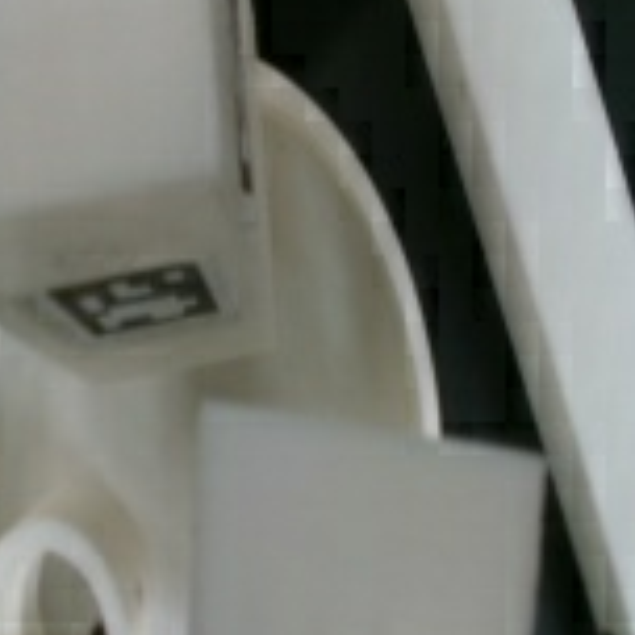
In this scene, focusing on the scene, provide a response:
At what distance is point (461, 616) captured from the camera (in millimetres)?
67

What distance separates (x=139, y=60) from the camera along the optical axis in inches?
2.43

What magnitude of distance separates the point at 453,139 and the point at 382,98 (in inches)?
0.73

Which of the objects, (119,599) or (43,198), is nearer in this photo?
(43,198)

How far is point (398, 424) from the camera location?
0.471 feet

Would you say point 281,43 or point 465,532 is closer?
point 465,532

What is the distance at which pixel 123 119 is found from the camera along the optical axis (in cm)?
6.2

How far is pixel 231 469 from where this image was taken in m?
0.07

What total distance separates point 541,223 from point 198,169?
0.265 feet

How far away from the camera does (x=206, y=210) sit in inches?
2.75

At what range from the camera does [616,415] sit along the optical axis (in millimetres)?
126

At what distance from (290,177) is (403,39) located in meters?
0.03

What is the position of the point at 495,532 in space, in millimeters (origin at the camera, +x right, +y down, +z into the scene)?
(18, 12, 67)

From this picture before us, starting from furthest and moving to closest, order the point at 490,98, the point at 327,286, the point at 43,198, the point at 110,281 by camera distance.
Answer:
the point at 327,286 > the point at 490,98 > the point at 110,281 > the point at 43,198

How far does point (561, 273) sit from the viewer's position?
124 mm

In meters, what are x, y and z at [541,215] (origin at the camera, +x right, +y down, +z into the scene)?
(0.042, -0.011, 0.124)

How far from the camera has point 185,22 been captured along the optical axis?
6.1cm

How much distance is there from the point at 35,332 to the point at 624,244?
0.337 feet

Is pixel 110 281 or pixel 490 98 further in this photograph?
pixel 490 98

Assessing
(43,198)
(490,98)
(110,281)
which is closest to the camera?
(43,198)

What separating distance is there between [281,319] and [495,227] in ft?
0.15

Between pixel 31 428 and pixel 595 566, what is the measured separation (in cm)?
12.3

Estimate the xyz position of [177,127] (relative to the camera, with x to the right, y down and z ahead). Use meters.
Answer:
(-0.013, -0.010, 0.062)
